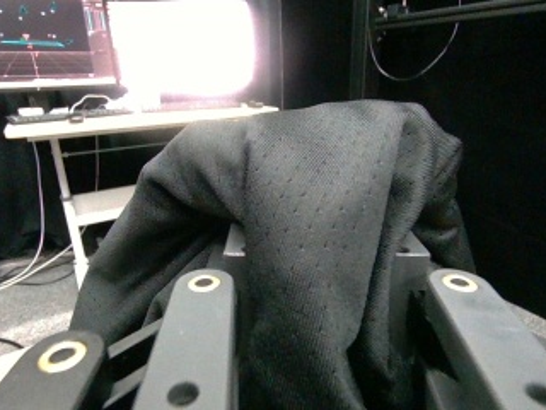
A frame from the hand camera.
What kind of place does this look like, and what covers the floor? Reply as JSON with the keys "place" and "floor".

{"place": "indoor workspace or lab", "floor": "grey carpet"}

Need depth of the surface at (x=125, y=296) from the camera. No need to be exact. Answer in a sentence.

Measured from the camera, the surface at (x=125, y=296) is 10 cm away.

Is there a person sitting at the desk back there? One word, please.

No

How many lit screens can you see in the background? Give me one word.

Two

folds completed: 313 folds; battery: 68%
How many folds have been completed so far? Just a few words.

313 folds

